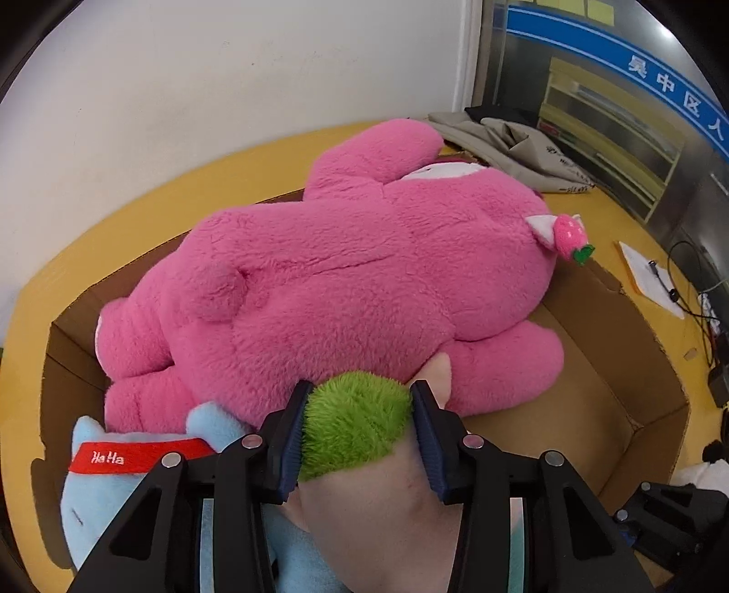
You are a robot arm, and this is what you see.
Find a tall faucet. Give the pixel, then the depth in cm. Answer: I don't see the tall faucet anywhere in the frame.
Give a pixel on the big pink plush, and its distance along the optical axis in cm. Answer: (346, 273), 12 centimetres
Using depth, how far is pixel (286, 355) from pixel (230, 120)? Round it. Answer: about 56 centimetres
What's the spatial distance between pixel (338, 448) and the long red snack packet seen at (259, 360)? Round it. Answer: I can't spot any long red snack packet.
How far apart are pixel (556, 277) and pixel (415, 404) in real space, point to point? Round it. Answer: about 21 centimetres
